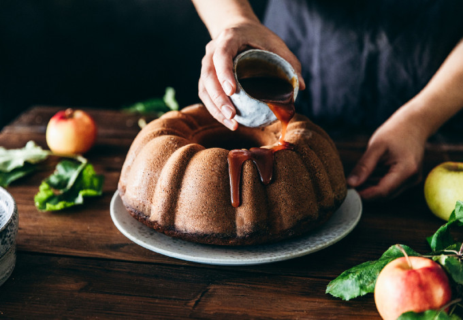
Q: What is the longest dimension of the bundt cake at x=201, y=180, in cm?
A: 22.6 cm
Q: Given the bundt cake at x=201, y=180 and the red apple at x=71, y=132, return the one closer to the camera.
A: the bundt cake
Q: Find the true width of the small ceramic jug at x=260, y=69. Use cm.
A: 6.7 cm
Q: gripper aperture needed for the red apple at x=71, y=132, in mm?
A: 70 mm
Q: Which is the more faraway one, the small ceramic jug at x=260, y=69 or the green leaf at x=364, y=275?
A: the small ceramic jug
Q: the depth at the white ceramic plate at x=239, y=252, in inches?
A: 25.8 in
